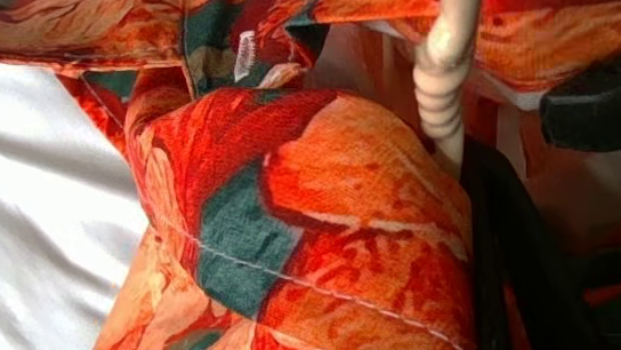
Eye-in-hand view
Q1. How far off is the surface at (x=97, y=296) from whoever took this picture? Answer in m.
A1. 0.377 metres, roughly.

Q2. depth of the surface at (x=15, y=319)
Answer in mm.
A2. Looks like 368 millimetres.

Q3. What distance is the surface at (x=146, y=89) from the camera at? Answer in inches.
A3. 6.3 inches from the camera.

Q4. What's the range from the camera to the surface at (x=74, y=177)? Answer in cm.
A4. About 39.7 centimetres.

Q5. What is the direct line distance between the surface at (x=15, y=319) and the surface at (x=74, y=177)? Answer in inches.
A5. Around 3.0 inches, point to point.

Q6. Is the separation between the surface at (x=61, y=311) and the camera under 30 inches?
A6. yes

